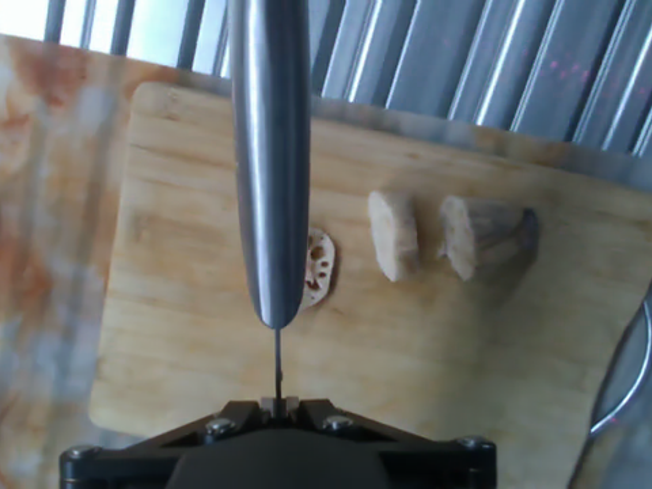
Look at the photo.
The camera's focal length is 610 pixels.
Measured from the camera, the surface at [413, 90] is 0.38 meters away.
Seen from the camera, the surface at [88, 425] lies at a depth of 0.44 meters.
Measured point to point, the surface at [576, 283] and the surface at [410, 307] are 0.11 meters apart.
